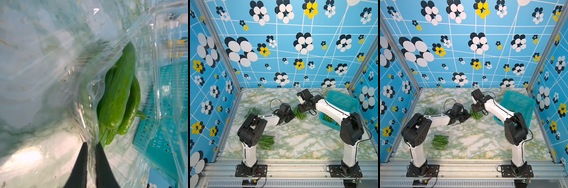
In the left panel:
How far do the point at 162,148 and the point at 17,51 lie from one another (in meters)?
0.30

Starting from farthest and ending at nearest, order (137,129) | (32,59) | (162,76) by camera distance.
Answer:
(162,76) → (137,129) → (32,59)

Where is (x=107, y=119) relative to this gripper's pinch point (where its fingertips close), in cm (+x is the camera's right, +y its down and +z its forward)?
(1.9, -2.0, 1.8)

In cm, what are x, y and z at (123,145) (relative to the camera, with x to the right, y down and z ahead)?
(6.7, 11.0, 25.1)

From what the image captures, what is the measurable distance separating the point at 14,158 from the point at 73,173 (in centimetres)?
5.7

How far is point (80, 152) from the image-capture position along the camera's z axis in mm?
81

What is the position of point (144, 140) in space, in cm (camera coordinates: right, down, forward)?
(12.5, 10.7, 27.4)

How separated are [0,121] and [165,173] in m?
0.29

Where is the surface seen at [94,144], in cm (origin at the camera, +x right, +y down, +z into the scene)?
(0.0, 4.4, 10.1)

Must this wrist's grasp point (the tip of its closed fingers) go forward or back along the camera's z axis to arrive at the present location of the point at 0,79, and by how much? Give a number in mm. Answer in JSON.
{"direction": "back", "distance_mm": 28}

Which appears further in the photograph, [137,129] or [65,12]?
[137,129]

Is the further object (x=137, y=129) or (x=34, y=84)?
(x=137, y=129)

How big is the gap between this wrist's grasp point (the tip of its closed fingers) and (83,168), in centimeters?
3.0

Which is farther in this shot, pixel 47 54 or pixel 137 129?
pixel 137 129

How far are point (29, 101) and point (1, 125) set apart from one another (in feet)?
0.08

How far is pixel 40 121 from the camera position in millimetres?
96

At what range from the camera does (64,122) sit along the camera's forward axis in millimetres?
116

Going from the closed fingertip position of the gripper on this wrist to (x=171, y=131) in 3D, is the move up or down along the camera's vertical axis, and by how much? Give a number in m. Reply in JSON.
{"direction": "down", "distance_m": 0.034}

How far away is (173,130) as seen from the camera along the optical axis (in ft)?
0.82

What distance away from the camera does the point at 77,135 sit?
0.14m

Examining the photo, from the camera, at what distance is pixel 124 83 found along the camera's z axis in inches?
4.89

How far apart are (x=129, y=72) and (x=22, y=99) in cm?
11.3

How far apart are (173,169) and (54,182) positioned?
218 mm

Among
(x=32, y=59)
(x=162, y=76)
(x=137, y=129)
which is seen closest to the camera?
(x=32, y=59)

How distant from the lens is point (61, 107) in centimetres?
11.0

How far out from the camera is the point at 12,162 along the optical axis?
8.5cm

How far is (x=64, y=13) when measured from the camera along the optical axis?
3.70 inches
